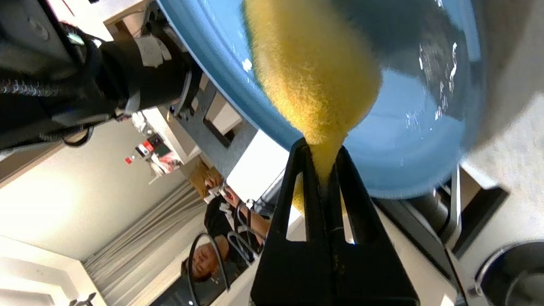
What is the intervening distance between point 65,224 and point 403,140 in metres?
4.116

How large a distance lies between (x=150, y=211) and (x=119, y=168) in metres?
0.755

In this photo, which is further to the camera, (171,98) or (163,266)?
(163,266)

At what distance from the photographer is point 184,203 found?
12.815 feet

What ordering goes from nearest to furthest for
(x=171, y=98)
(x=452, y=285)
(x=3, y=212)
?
(x=452, y=285)
(x=171, y=98)
(x=3, y=212)

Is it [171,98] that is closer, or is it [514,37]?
[514,37]

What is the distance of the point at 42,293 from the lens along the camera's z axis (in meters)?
3.209

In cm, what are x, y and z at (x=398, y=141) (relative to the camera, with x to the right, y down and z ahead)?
(6.6, -0.6, 16.1)

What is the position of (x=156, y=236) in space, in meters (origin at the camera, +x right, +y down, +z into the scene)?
(-1.391, 1.000, 3.800)

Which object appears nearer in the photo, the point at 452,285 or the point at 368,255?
the point at 368,255

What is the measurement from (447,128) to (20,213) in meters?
4.011

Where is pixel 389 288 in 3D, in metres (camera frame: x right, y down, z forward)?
(0.027, 0.031, 0.070)

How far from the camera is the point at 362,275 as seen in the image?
0.073m

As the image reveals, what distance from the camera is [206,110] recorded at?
0.416 metres

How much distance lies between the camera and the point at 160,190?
3.883 meters

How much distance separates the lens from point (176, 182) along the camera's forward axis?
3941 millimetres

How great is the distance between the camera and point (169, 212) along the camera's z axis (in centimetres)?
389.3

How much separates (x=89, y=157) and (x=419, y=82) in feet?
11.857

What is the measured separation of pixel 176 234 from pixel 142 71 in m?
3.727

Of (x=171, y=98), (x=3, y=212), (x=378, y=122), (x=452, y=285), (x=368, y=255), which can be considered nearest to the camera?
(x=368, y=255)

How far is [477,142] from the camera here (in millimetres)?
127

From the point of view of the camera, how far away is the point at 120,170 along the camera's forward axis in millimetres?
3453

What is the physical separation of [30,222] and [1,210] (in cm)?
28.9
